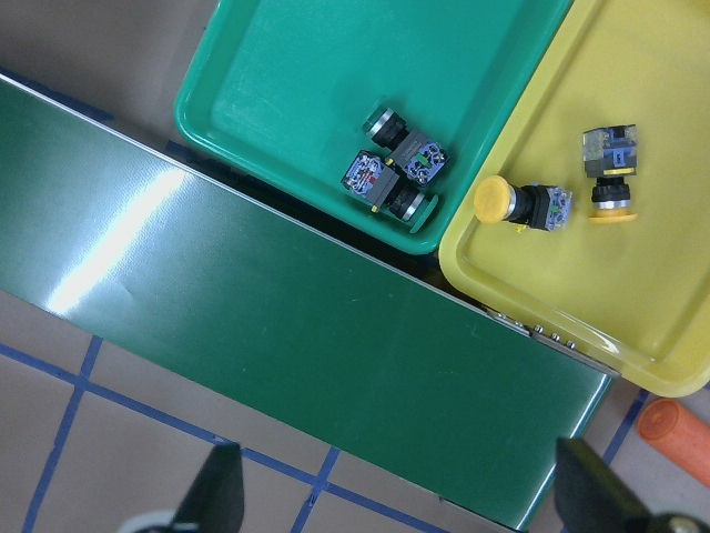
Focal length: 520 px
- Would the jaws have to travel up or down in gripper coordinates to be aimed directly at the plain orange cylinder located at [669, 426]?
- Down.
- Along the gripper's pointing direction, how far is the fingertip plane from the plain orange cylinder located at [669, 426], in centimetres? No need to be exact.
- 28 cm.
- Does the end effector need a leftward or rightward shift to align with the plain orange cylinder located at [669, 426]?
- Right.
